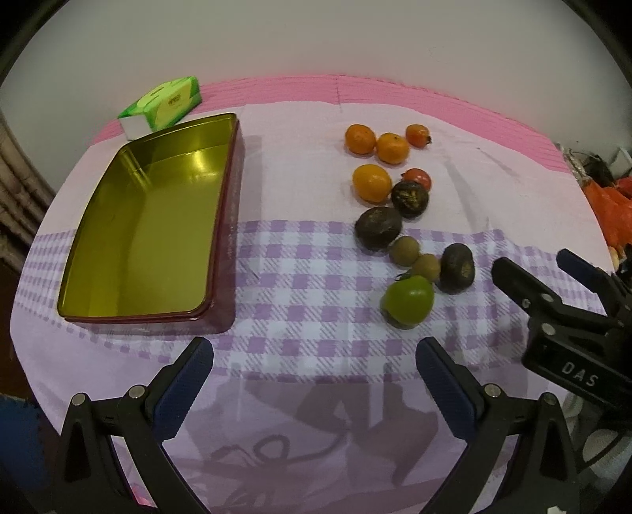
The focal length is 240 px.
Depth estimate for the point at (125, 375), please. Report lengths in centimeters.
I'd say 14.9 cm.
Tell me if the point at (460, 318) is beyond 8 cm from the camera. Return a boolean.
True
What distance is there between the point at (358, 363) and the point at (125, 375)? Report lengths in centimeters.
Around 19.9 cm, point to point.
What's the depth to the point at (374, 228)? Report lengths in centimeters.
It's about 18.7 cm away.
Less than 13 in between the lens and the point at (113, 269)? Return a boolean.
True
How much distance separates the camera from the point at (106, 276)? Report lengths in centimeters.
Maybe 18.8 cm.
